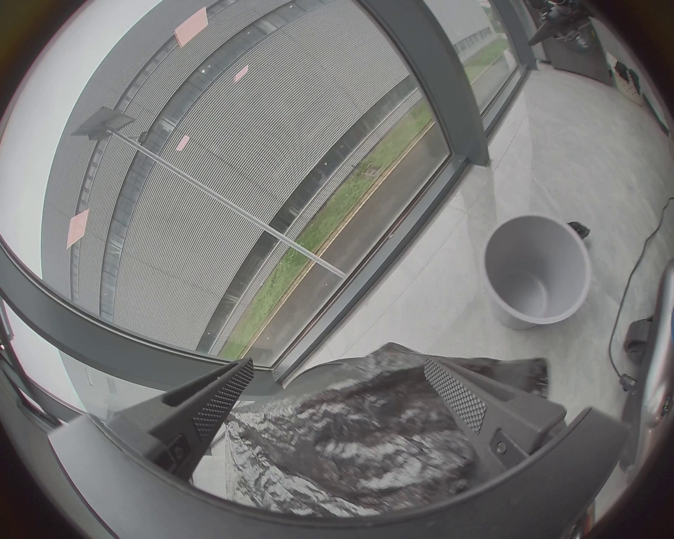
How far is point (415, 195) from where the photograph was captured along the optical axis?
0.71 metres

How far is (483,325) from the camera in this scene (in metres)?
0.42

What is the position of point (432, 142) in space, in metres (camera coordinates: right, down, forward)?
(0.399, -0.532, 0.607)

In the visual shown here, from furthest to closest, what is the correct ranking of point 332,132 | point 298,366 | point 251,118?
point 298,366 > point 332,132 > point 251,118

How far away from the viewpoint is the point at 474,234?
21.24 inches

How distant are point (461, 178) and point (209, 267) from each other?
3.352 ft

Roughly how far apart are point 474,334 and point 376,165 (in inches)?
24.47

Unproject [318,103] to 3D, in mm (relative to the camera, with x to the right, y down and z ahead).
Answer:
(-49, -458, 388)

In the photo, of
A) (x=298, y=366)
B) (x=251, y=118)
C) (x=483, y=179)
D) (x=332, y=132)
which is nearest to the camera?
(x=251, y=118)

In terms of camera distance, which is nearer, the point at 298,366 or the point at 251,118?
the point at 251,118

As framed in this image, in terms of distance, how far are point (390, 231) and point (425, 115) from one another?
0.50 m

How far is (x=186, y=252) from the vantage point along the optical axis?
1.417ft

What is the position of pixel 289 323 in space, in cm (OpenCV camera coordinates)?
(-20.6, 23.3, 76.0)

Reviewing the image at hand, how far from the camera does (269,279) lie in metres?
0.61

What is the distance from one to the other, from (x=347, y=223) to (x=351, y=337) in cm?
44.5

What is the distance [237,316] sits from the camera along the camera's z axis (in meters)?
0.62

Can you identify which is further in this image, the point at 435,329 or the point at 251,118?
the point at 435,329

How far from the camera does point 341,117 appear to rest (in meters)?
0.43

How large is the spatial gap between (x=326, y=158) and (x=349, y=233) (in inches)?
10.80

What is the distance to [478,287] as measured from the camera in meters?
0.48

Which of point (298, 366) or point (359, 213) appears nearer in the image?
point (359, 213)

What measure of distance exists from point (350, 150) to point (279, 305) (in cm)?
60.3

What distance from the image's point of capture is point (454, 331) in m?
0.48
